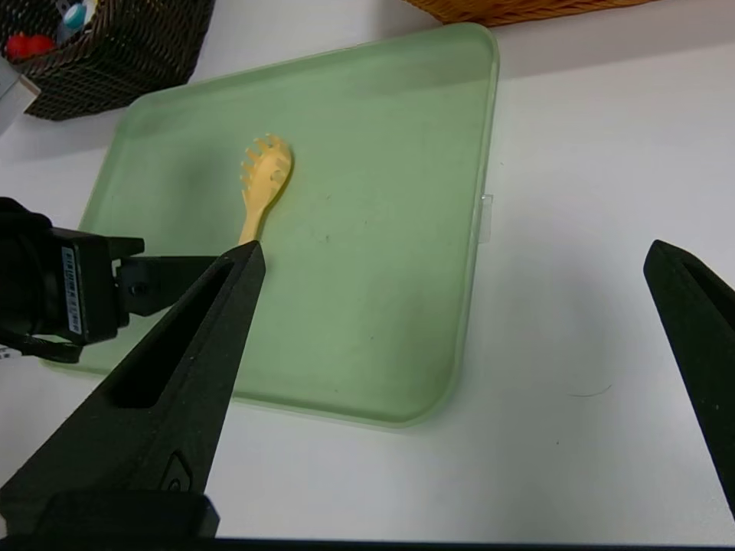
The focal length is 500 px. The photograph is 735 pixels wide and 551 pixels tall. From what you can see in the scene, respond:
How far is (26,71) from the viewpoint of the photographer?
44.1 cm

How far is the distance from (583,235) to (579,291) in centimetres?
3.3

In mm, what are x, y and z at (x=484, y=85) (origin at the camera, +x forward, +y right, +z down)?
(330, 79, -128)

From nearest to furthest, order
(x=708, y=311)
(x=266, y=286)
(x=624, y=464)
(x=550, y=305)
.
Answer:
(x=708, y=311) → (x=624, y=464) → (x=550, y=305) → (x=266, y=286)

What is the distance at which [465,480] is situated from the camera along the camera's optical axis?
9.57 inches

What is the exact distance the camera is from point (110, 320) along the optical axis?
0.29m

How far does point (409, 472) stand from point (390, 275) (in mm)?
115

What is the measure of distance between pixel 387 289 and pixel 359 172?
0.10 metres

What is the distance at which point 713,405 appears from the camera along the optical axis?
0.09 meters

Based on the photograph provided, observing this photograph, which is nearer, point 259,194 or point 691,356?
point 691,356

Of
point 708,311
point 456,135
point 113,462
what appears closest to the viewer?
point 113,462

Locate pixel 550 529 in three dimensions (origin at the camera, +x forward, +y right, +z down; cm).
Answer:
(21.7, 8.3, 11.5)

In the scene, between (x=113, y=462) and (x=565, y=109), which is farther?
(x=565, y=109)

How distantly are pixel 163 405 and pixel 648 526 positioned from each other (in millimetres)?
210

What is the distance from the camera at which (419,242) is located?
307 millimetres

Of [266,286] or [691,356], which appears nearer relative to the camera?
[691,356]

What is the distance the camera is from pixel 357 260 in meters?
0.32

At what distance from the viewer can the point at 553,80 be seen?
12.24 inches

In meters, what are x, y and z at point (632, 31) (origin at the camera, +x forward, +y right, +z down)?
(0.298, 0.165, -0.153)

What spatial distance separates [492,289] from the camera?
27.5 centimetres

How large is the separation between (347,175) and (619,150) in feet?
0.58

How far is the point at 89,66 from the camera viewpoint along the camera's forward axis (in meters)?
0.43

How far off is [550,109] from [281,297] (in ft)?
0.70
